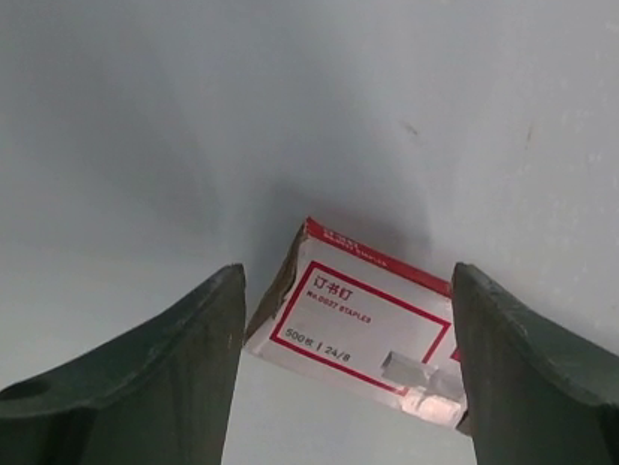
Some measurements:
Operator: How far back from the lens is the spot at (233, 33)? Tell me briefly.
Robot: Maybe 0.135 m.
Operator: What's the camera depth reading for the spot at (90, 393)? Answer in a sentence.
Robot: I'd estimate 0.077 m.
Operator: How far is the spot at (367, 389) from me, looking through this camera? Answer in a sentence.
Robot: The spot at (367, 389) sits about 0.167 m away.
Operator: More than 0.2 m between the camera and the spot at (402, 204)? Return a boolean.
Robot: false
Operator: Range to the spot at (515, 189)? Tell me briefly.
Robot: Looks like 0.152 m.
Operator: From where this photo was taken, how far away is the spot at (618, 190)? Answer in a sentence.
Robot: That's 0.152 m.
